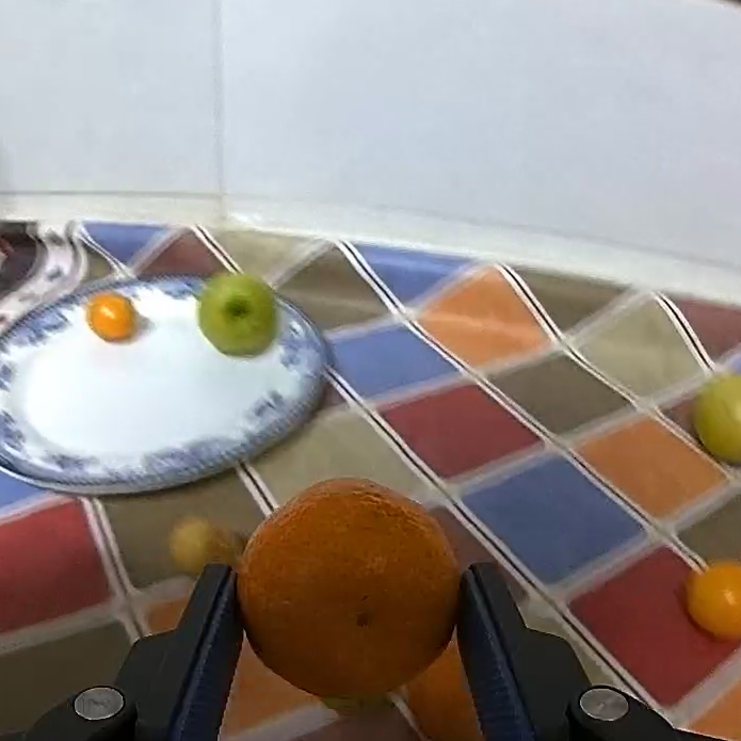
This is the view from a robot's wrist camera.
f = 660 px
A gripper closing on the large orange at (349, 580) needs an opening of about 3.8 cm.
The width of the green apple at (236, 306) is 4.7 cm.
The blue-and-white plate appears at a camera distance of 35.0 cm.
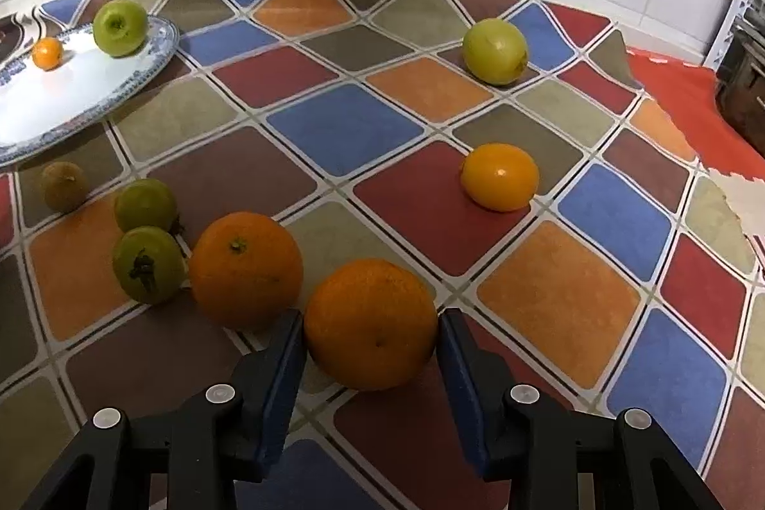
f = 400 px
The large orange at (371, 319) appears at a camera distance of 10.2 cm.
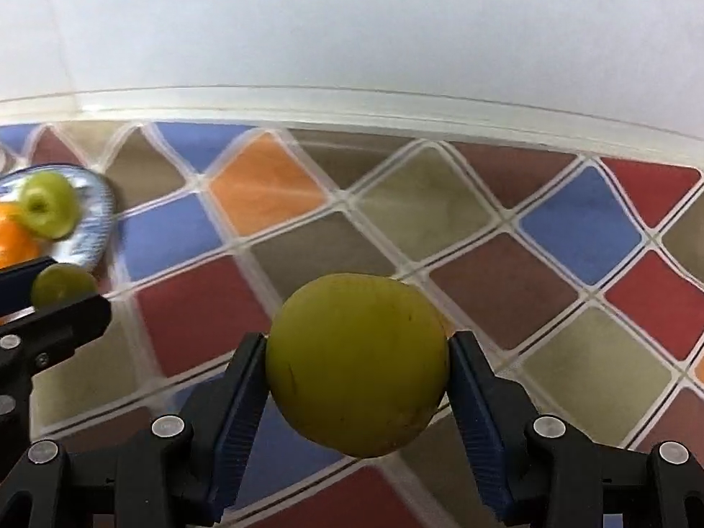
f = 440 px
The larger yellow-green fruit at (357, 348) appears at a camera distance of 9.8 cm.
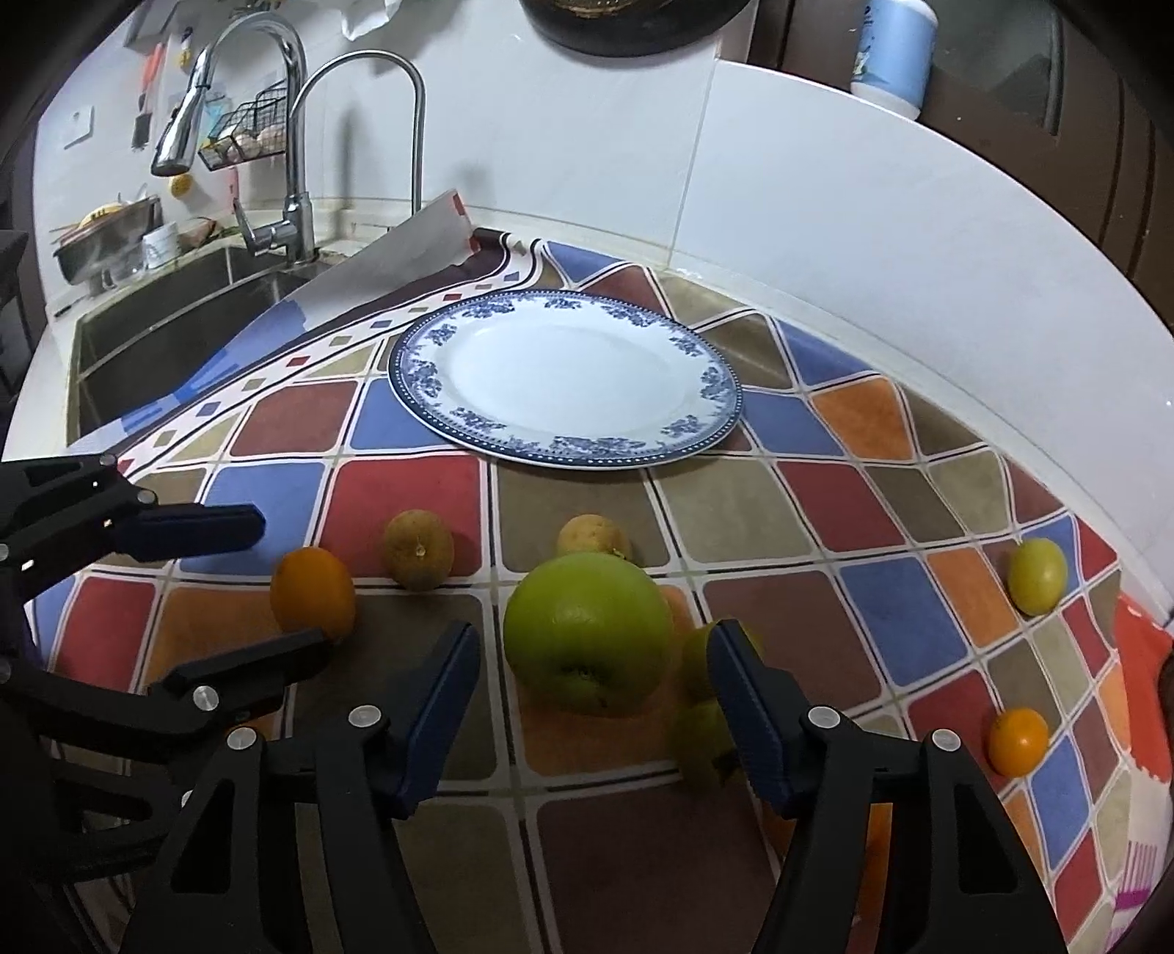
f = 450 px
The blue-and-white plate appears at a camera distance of 26.5 cm.
